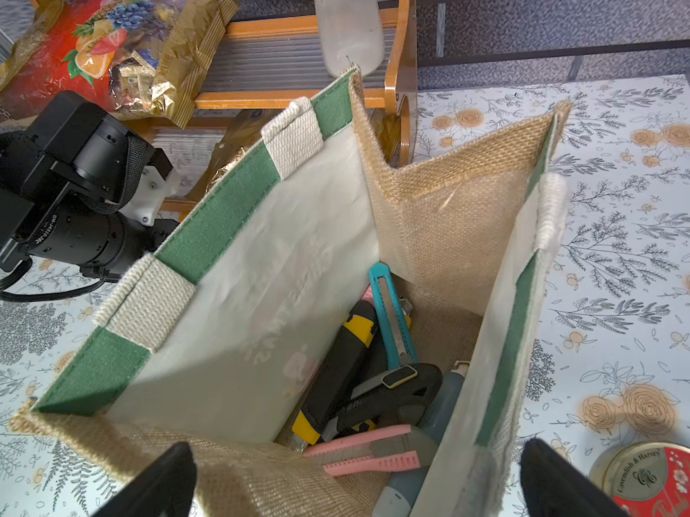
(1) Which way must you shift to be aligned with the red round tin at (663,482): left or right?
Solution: Right
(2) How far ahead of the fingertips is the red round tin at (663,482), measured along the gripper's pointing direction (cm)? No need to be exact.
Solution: Approx. 10 centimeters
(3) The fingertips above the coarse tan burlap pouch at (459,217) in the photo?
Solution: No
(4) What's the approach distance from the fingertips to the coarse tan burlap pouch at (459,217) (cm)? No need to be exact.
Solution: Approx. 15 centimeters
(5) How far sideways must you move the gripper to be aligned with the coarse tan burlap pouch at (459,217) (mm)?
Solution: Right: 69 millimeters
